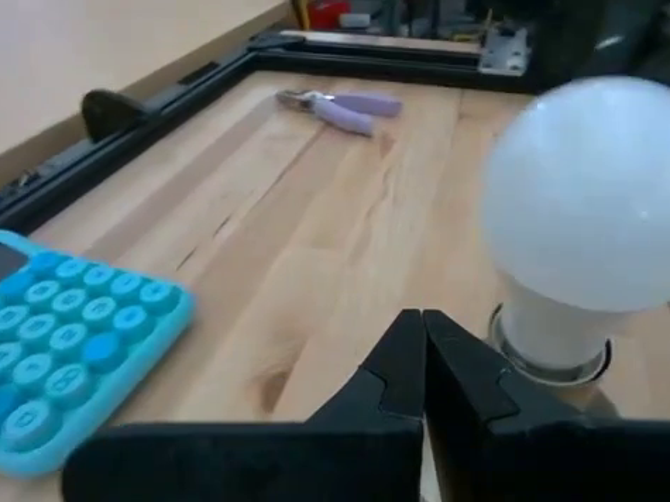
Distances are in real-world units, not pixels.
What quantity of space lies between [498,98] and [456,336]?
481 mm

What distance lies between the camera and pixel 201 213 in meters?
0.354

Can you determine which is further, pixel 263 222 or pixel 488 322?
pixel 263 222

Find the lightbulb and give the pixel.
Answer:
[610,195]

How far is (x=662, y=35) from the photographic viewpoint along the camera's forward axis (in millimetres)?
159

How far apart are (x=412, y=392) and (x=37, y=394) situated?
0.207 metres

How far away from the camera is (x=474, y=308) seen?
262mm

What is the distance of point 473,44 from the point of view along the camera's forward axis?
2.000 feet

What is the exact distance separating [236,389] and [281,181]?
0.648 ft

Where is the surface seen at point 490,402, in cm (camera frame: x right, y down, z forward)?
(2.2, 2.1, 6.2)

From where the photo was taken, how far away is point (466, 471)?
0.067 m

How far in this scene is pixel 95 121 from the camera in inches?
18.19

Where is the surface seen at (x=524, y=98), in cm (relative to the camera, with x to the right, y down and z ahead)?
(21.3, -17.3, 49.6)

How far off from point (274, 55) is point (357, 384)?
587mm

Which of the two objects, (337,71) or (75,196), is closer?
(75,196)

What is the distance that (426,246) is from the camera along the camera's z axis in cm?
30.9

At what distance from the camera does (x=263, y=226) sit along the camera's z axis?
13.31 inches

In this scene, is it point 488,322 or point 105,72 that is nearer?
point 488,322
